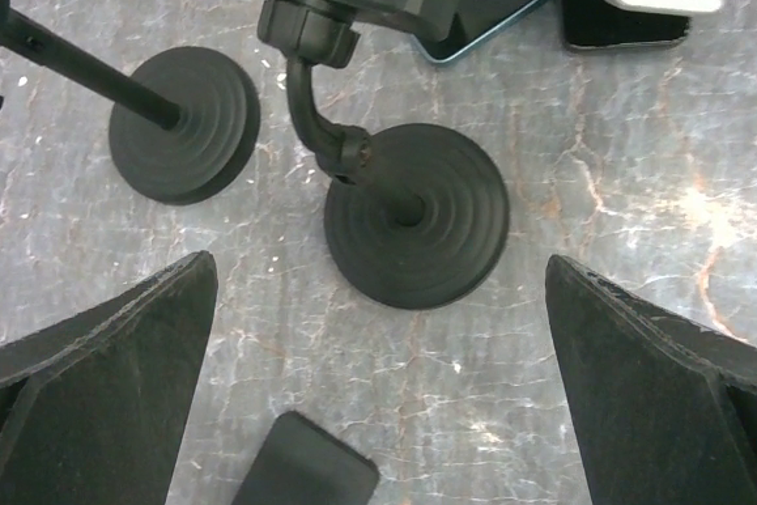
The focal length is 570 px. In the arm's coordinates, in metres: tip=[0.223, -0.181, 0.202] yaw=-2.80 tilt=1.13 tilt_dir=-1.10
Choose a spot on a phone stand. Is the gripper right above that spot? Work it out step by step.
Phone stand: at (185, 118)
Spot straight below the gripper: (475, 302)
Error right in the picture: about -0.185 m
Error up in the picture: about 0.124 m
Picture right, in the arm's axes = (cos(yaw), sin(yaw)) = (cos(-2.80), sin(-2.80)) = (-0.942, -0.335)
Picture up, in the arm's axes = (-sin(yaw), cos(yaw)) = (0.335, -0.942)
Move = error right * picture right + error up * picture up = -0.185 * (-0.942, -0.335) + 0.124 * (0.335, -0.942) = (0.216, -0.055) m
New position = tip + move = (0.223, -0.181) + (0.216, -0.055) = (0.439, -0.236) m
Length of the move = sqrt(0.216^2 + (-0.055)^2) = 0.223 m
Lined up (within 0.02 m)? 0.223 >= 0.02, so no
